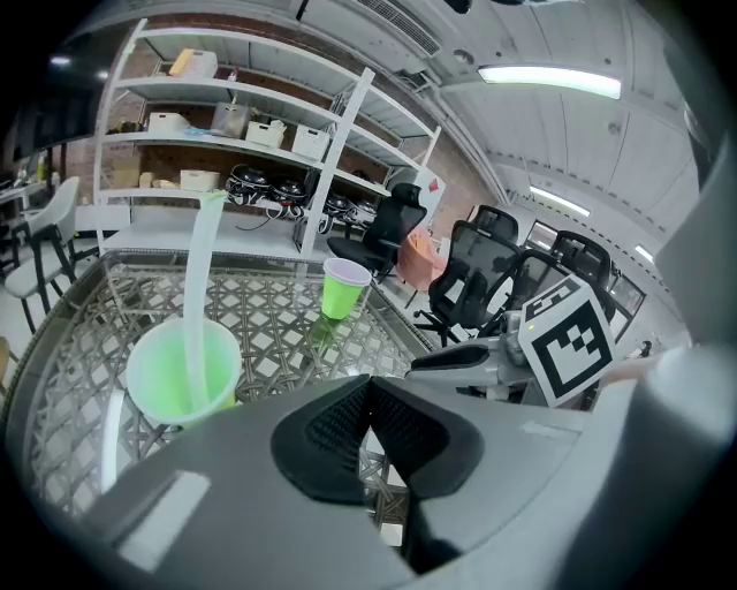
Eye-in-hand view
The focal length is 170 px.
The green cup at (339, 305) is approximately 5.6 centimetres in width.
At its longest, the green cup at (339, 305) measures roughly 9.5 centimetres.
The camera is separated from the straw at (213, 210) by 8.8 centimetres.
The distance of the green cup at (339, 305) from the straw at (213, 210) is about 20.0 centimetres.
